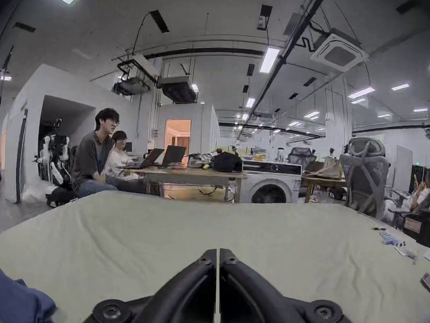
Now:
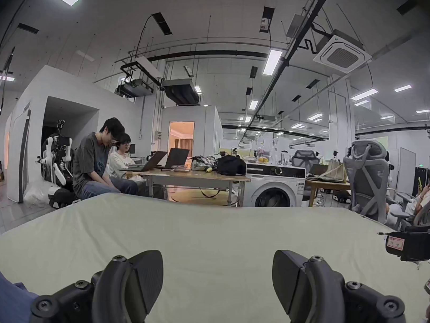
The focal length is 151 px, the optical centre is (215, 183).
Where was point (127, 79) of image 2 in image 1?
[124, 77]
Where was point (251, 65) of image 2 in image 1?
[248, 63]
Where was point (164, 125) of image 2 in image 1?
[160, 123]
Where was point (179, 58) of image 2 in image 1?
[176, 56]
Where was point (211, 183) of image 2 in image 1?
[207, 180]
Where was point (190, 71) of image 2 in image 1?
[187, 69]
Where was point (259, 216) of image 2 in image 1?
[258, 213]
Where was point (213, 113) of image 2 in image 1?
[210, 110]
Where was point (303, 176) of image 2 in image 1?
[299, 172]
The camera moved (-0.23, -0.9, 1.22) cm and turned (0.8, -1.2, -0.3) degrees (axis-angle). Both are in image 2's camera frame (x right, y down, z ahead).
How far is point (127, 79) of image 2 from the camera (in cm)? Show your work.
Match in image 1: (124, 77)
Lens distortion: too large to triangulate
Depth ≈ 393.1 cm
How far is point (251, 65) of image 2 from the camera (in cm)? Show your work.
Match in image 1: (248, 63)
Lens distortion: too large to triangulate
Depth ≈ 525.2 cm
